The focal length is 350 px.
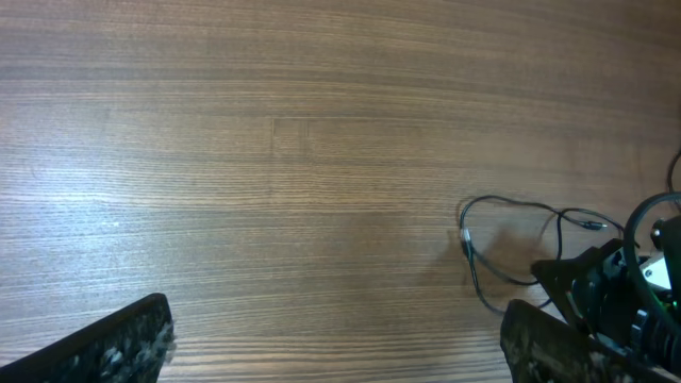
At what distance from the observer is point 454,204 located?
1.294ft

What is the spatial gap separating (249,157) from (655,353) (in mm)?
377

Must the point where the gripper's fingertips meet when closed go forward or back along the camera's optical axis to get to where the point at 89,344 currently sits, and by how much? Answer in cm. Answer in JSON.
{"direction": "back", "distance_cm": 3.0}

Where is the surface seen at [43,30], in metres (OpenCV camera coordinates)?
(-0.307, -0.167, 0.352)

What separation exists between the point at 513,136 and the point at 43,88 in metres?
0.522

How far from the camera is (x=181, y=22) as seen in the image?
383mm

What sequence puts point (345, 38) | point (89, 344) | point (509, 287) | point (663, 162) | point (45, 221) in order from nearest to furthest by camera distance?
1. point (89, 344)
2. point (45, 221)
3. point (509, 287)
4. point (345, 38)
5. point (663, 162)

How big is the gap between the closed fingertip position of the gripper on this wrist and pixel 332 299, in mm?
259

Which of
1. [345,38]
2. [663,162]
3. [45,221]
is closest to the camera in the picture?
[45,221]

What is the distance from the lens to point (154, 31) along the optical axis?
37.4 centimetres

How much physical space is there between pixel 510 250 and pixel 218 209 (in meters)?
0.324

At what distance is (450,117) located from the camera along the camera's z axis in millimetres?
421

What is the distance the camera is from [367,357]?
1.106 ft

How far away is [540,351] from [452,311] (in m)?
0.309

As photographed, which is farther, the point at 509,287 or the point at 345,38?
the point at 345,38

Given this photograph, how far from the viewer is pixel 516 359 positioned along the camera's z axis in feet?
0.290

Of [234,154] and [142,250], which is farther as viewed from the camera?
[234,154]

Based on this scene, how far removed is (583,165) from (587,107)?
0.088 m

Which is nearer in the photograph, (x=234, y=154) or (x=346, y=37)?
(x=234, y=154)

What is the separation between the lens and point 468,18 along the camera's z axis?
1.524ft

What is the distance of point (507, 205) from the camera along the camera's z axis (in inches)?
16.04

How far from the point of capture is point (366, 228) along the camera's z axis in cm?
36.8

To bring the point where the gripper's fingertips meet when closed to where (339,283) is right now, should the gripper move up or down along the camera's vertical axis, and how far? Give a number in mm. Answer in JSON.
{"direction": "down", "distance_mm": 59}

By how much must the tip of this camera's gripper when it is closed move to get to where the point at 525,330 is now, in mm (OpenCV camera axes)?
(46, 1, -11)

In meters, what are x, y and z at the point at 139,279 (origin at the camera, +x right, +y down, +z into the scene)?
(-0.185, 0.080, 0.315)

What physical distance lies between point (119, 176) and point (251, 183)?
0.412ft

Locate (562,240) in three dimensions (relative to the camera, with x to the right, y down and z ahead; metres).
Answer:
(0.266, 0.059, 0.411)
